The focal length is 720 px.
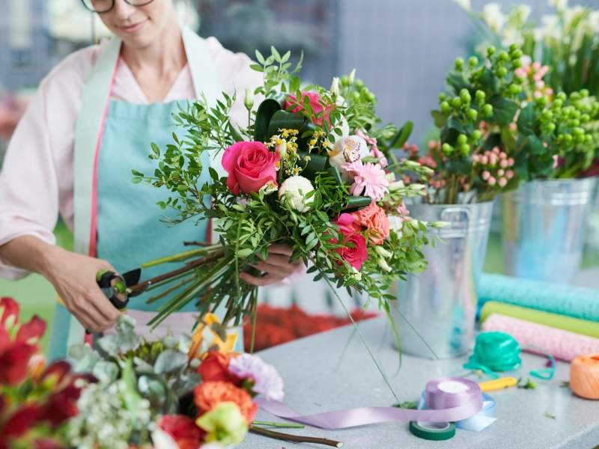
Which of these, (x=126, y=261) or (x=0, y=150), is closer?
(x=126, y=261)

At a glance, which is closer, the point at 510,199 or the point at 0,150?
the point at 510,199

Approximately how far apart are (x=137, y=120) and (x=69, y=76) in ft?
0.62

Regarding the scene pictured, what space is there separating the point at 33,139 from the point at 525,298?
1137 millimetres

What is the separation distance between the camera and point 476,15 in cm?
205

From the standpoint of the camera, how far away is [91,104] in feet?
4.93

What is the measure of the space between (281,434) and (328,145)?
45cm

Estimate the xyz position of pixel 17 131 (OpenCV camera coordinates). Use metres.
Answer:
(-0.59, -0.19, 1.50)

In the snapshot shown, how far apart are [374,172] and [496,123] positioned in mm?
523

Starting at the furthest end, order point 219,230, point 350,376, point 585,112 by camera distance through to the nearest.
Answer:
1. point 585,112
2. point 350,376
3. point 219,230

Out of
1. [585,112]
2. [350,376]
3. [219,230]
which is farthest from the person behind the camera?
[585,112]

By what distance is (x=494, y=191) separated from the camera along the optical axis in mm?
1531

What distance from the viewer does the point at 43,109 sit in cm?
150

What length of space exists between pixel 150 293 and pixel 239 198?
49cm

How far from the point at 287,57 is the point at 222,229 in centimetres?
29

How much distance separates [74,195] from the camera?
4.88 ft

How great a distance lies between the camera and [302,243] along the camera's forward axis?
1081 millimetres

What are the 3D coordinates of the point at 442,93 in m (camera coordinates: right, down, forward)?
(0.30, -0.27, 1.50)

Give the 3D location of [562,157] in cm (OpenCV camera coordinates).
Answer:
(67, -17, 184)

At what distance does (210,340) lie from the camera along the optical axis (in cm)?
95

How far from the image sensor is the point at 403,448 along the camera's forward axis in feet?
3.61

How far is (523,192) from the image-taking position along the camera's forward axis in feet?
6.13
